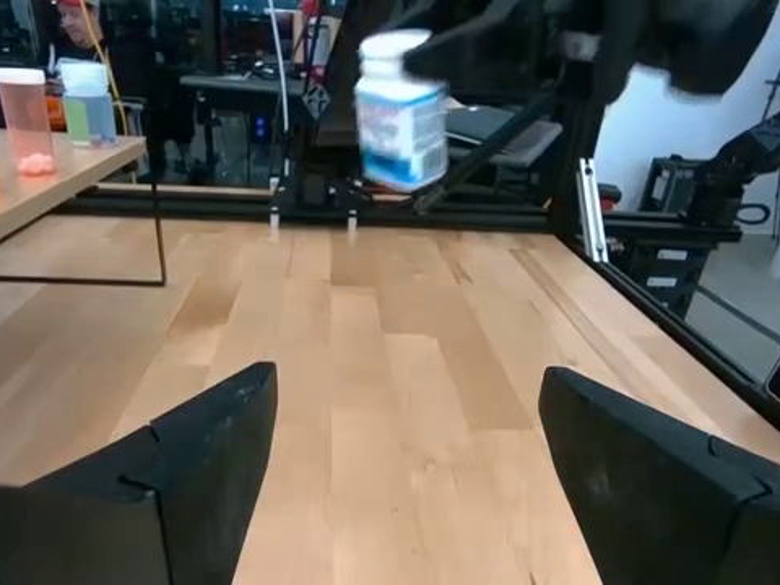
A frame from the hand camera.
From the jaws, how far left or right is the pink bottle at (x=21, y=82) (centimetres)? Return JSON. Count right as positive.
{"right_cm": -23.2}
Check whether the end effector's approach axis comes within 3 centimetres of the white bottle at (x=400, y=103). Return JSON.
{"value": false}
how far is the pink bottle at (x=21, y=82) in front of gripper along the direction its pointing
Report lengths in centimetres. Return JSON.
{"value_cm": 26.6}
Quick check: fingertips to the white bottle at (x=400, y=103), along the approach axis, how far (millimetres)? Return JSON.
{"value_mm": 209}
